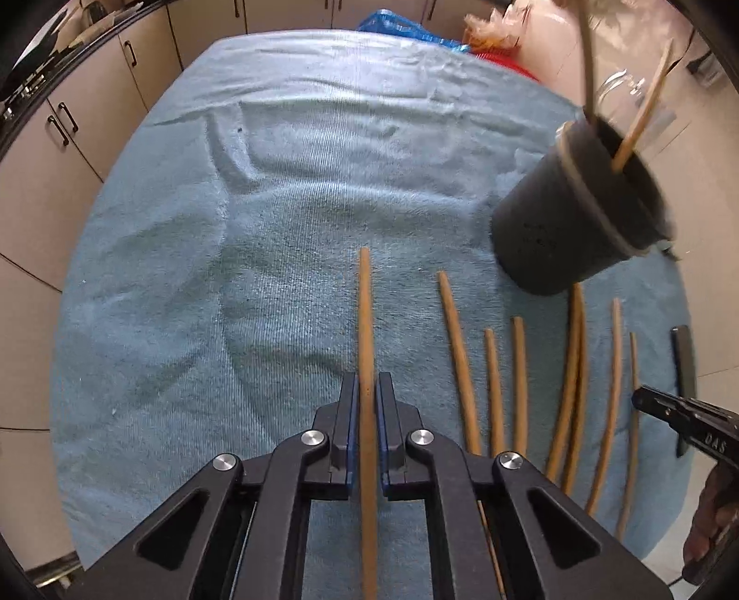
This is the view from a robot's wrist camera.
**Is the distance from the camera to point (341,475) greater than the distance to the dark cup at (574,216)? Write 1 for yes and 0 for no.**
0

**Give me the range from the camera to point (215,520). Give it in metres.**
0.042 m

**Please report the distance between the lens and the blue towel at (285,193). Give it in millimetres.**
153 mm

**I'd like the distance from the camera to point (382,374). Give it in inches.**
4.5 in

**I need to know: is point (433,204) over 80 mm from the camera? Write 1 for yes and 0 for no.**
1

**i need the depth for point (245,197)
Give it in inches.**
5.8 in

